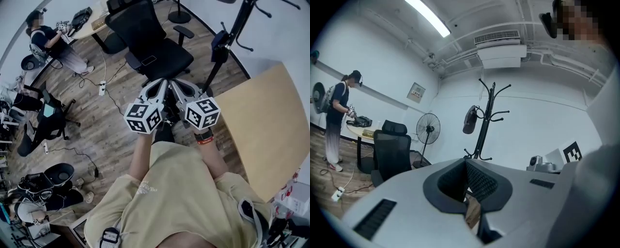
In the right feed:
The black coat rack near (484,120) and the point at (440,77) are 3.12 meters apart.
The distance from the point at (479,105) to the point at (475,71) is 1.34 meters.
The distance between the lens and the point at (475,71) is 2.11 meters.
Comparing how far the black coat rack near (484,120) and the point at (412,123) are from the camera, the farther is the point at (412,123).
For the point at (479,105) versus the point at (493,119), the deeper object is the point at (479,105).
